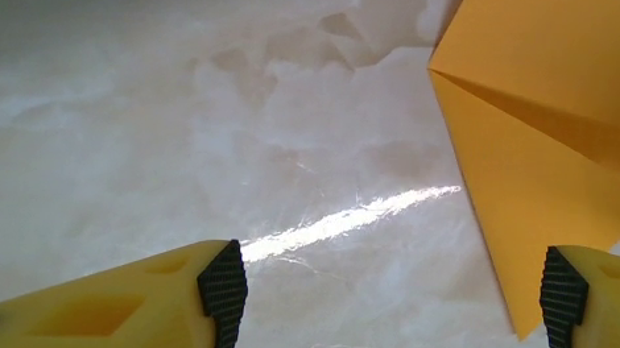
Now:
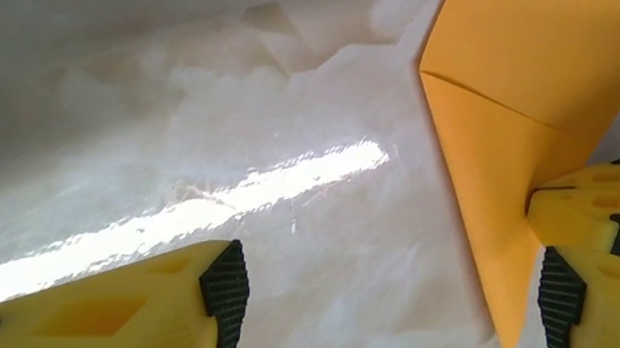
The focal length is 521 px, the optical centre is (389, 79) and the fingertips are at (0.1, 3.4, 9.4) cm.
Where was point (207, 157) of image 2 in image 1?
[294, 130]
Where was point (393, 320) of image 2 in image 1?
[445, 287]
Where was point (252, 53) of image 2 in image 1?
[326, 51]
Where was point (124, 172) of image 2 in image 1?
[234, 137]
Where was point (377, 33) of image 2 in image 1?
[423, 37]
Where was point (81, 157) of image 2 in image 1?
[205, 124]
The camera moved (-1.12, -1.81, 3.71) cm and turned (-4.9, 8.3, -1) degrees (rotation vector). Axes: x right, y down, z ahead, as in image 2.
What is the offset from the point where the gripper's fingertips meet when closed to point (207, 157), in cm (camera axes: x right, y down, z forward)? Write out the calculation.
In image 1: (294, 130)
Lens distortion: small
Corrected for the turn = (294, 130) rotated by (4.9, -8.3, 1) degrees = (213, 84)
Parallax in y = 84 - 157 = -73 px
Pixels from centre = 84 - 79 = 5 px
Depth = (focal length * move down - pixels from centre * move ahead) / parallax = (521 * (-1.81) - 5 * 3.71) / (-73) = (-943.01 - 18.55) / (-73) = -961.56 / (-73) = 13.2 cm
Right of the camera = (x - centre x) * depth / focal length = (207 - 389) * 13.2 / 521 = -4.6 cm
Down from the camera = (y - centre y) * depth / focal length = (157 - 79) * 13.2 / 521 = 2.0 cm
From the fingertips = (right, down, depth) - fingertips = (-4.6, 2.0, 13.2) - (0.1, 3.4, 9.4) = (-4.7, -1.4, 3.8) cm
Would the fingertips close on that exact spot? no
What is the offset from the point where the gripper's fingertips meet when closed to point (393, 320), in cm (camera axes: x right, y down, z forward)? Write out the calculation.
In image 1: (445, 287)
Lens distortion: small
Corrected for the turn = (445, 287) rotated by (4.9, -8.3, 1) degrees = (366, 236)
Parallax in y = 236 - 320 = -84 px
Pixels from centre = 236 - 79 = 157 px
Depth = (focal length * move down - pixels from centre * move ahead) / parallax = (521 * (-1.81) - 157 * 3.71) / (-84) = (-943.01 - 582.47) / (-84) = -1525.48 / (-84) = 18.2 cm
Right of the camera = (x - centre x) * depth / focal length = (393 - 389) * 18.2 / 521 = 0.1 cm
Down from the camera = (y - centre y) * depth / focal length = (320 - 79) * 18.2 / 521 = 8.4 cm
From the fingertips = (right, down, depth) - fingertips = (0.1, 8.4, 18.2) - (0.1, 3.4, 9.4) = (0.0, 5.0, 8.8) cm
Would the fingertips close on that exact spot? no
